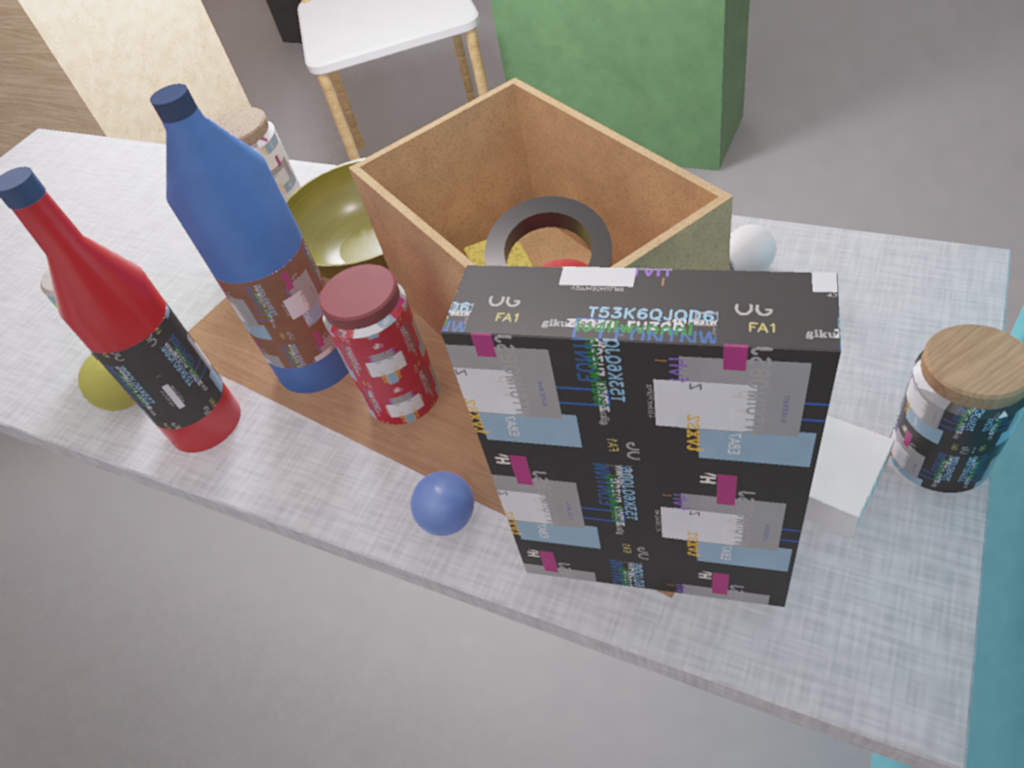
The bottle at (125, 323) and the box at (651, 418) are 45.9 centimeters apart.
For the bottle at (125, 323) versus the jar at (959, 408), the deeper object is the bottle.
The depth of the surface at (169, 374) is 69.2 centimeters.
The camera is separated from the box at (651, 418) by 42.4 centimeters.
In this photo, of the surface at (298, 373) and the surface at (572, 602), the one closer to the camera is the surface at (572, 602).
